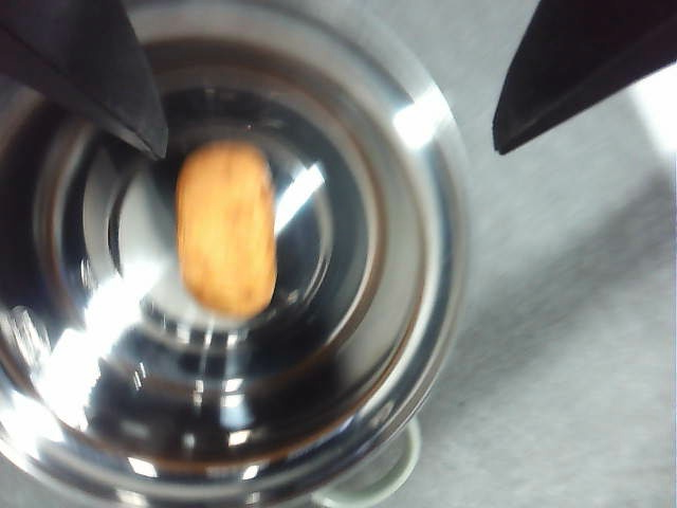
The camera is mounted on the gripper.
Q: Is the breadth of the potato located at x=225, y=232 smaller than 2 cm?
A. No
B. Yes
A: A
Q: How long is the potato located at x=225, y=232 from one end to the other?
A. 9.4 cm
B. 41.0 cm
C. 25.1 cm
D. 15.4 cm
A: A
